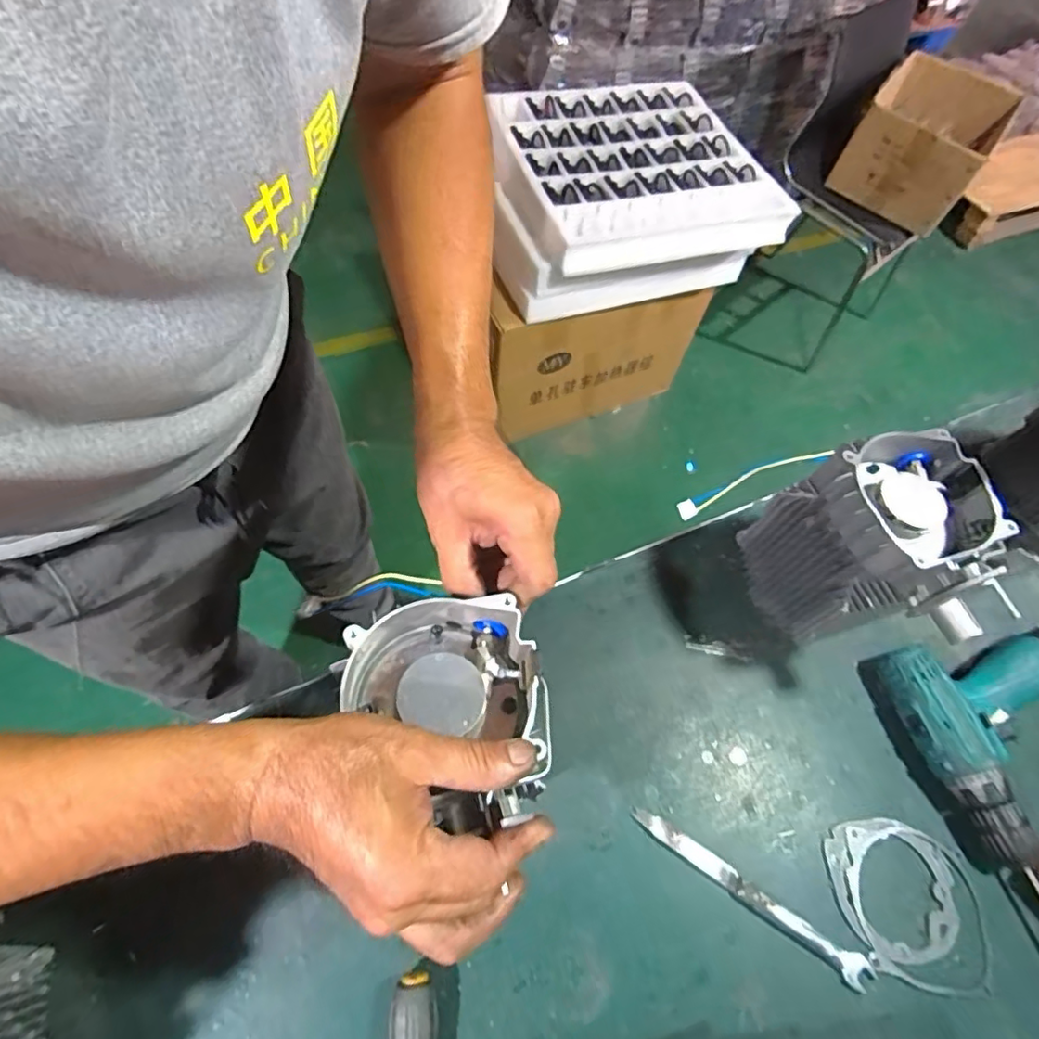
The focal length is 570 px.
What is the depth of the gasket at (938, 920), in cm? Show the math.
Opposite edges: (881, 817), (940, 995)
Actual size across the view ≈ 15.6 cm
Size in the image = √((940 - 881)² + (995 - 817)²) = 188 px
Depth = focal length · actual size / size in the image = 570 · 15.6 / 188 = 47.3 cm
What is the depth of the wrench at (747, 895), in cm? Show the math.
Opposite edges: (643, 809), (869, 980)
Actual size across the view ≈ 23.3 cm
Size in the image = √((869 - 643)² + (980 - 809)²) = 283 px
Depth = focal length · actual size / size in the image = 570 · 23.3 / 283 = 46.9 cm
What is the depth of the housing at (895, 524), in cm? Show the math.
Opposite edges: (756, 609), (990, 477)
Actual size across the view ≈ 24.2 cm
Size in the image = √((990 - 756)² + (609 - 477)²) = 269 px
Depth = focal length · actual size / size in the image = 570 · 24.2 / 269 = 51.3 cm
